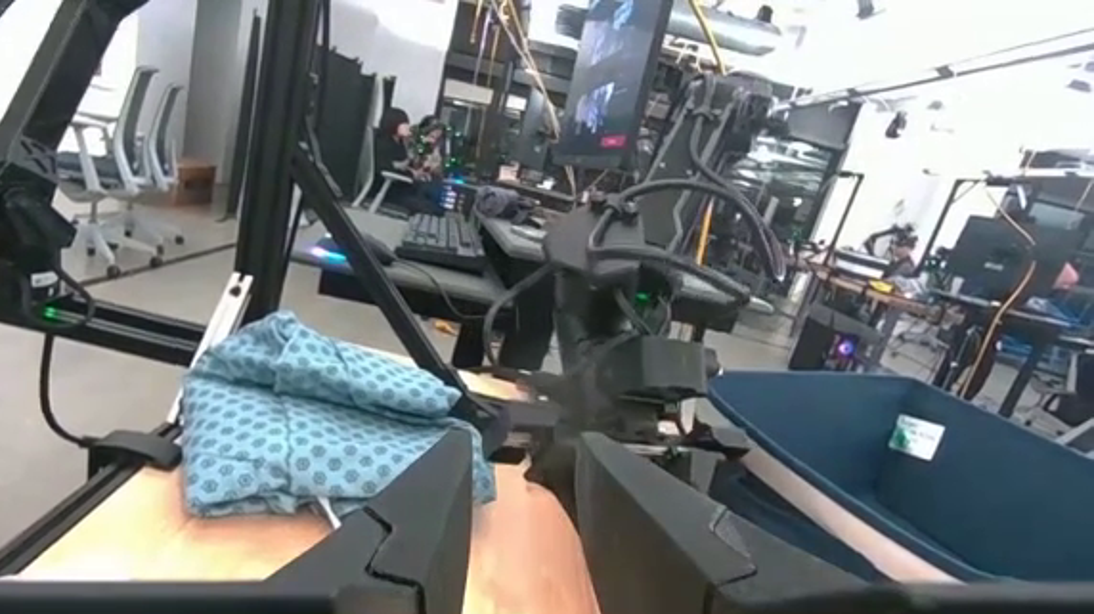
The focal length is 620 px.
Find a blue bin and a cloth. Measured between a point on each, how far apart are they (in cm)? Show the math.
Blue bin: pixel (985, 507), depth ≈ 55.1 cm
Cloth: pixel (314, 417), depth ≈ 46.8 cm
Offset in the image plane ≈ 58.9 cm
Depth offset = 55.1 - 46.8 = 8.3 cm
Total distance = √(offset in the image plane² + depth offset²) = √(58.9² + 8.3²) = 59.5 cm
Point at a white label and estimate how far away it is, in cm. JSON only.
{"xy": [917, 433], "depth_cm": 60.1}
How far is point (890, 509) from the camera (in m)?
0.61
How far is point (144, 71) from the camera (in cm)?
328.5
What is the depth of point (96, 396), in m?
2.07
